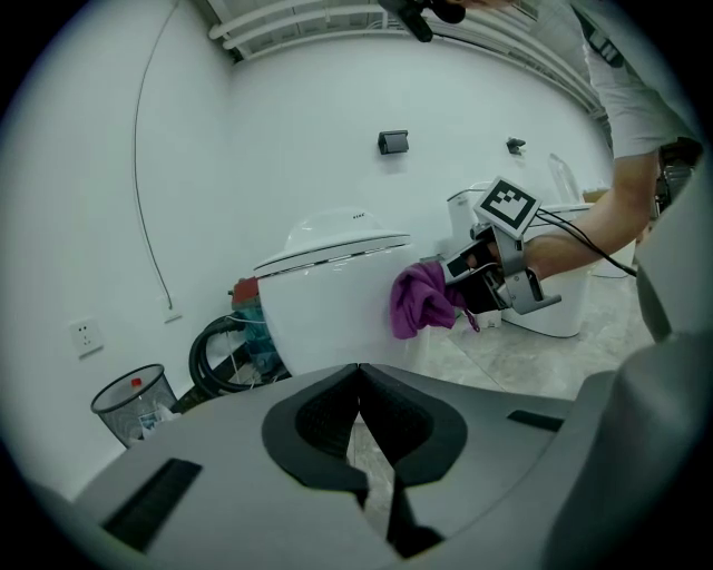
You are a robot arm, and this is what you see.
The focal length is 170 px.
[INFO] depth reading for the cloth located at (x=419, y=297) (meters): 0.20
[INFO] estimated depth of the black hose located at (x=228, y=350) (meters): 0.69
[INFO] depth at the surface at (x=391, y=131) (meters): 0.81
